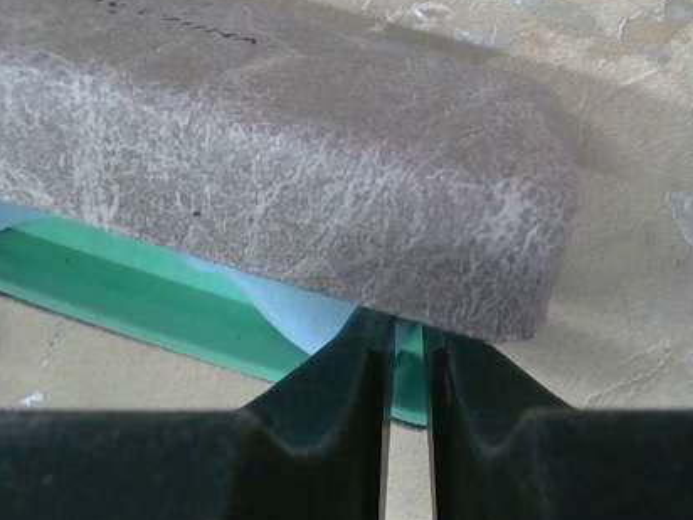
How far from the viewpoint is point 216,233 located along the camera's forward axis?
0.228 feet

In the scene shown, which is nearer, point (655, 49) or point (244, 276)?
point (655, 49)

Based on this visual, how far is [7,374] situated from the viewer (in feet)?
0.659

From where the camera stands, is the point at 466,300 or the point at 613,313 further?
the point at 613,313

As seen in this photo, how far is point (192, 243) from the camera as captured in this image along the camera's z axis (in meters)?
0.071

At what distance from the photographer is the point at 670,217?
0.138 m

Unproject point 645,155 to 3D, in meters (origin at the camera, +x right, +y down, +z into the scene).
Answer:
(0.064, -0.022, 0.134)

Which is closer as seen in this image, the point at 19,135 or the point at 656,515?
the point at 656,515

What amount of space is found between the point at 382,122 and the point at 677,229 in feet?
0.319

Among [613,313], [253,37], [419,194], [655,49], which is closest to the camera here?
[419,194]

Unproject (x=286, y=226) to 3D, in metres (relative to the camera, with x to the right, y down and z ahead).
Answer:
(-0.006, -0.003, 0.067)

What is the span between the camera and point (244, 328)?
0.543 feet

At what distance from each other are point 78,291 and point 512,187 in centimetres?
13.5

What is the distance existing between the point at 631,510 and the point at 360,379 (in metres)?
0.062

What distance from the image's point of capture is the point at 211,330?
0.541ft

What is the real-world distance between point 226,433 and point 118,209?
0.136 feet

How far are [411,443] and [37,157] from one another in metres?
0.129

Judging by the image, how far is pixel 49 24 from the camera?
0.079 metres

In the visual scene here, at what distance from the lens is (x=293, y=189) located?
0.214ft

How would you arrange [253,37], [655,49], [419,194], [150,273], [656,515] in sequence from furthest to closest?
[150,273] > [655,49] > [253,37] > [419,194] > [656,515]

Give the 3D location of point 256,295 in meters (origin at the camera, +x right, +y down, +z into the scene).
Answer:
(-0.021, 0.008, 0.162)

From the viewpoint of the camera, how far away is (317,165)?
6.4 centimetres
